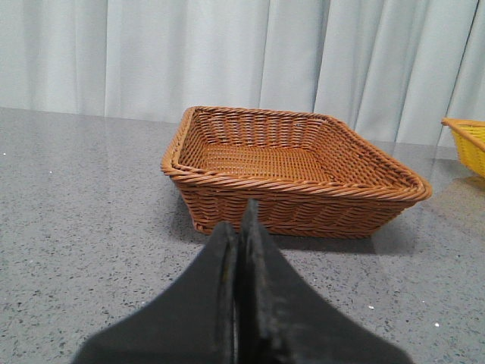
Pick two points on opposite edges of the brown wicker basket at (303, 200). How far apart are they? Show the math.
True span ~ 24.0 cm
Edges: (161, 168), (423, 178)
Span in pixels = sqrt((423 - 161)**2 + (178 - 168)**2) = 262 px
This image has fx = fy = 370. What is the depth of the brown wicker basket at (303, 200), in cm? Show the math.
Distance from the camera = focal length * true span / span in pixels = 370 * 24.0 / 262 = 33.9 cm
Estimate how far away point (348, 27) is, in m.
0.731
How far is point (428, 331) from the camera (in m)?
0.251
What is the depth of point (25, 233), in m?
0.322
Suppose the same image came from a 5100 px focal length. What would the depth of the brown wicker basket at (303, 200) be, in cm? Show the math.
Distance from the camera = focal length * true span / span in pixels = 5100 * 24.0 / 262 = 467.2 cm
